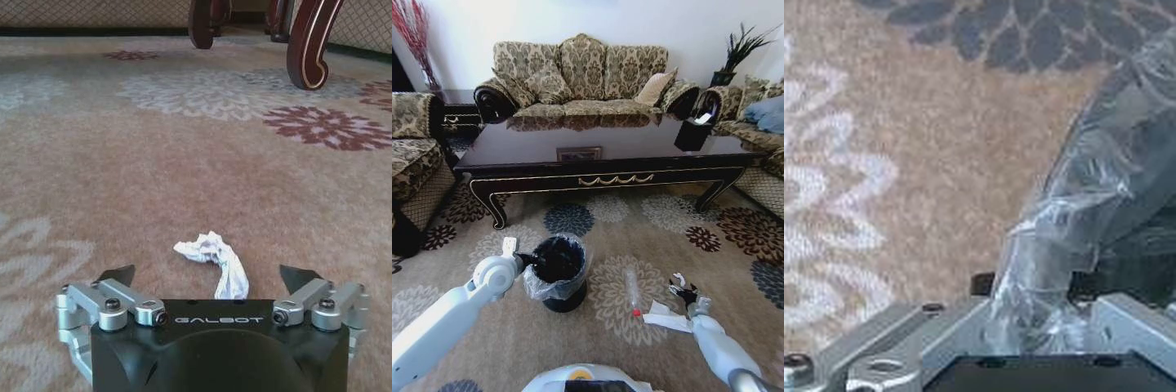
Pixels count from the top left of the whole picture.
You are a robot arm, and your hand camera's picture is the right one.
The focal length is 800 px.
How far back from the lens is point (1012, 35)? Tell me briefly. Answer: The estimated depth of point (1012, 35) from the camera is 66.0 cm.
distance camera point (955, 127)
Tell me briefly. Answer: Point (955, 127) has a depth from the camera of 60.5 cm.
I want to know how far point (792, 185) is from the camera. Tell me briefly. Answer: Looking through the camera, point (792, 185) is about 57.0 cm away.
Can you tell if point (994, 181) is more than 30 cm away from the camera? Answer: Yes
